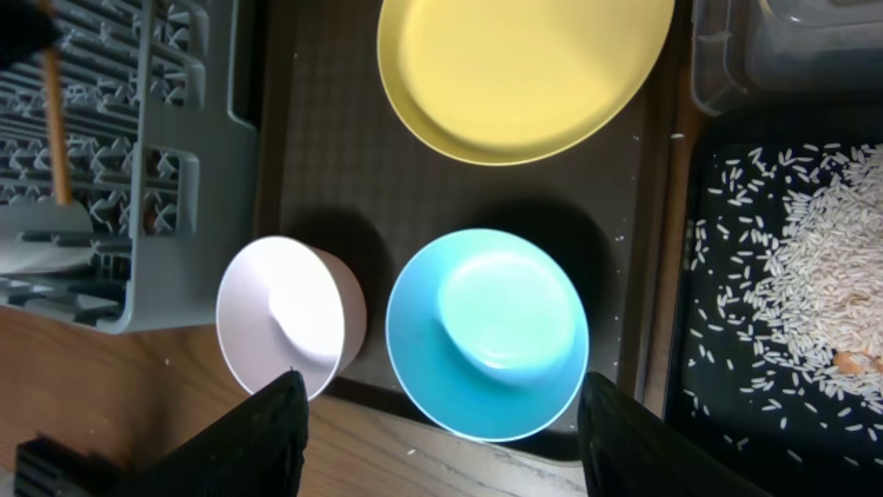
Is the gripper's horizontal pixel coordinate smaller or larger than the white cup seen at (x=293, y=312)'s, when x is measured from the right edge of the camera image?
smaller
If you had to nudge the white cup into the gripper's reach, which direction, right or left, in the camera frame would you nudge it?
right
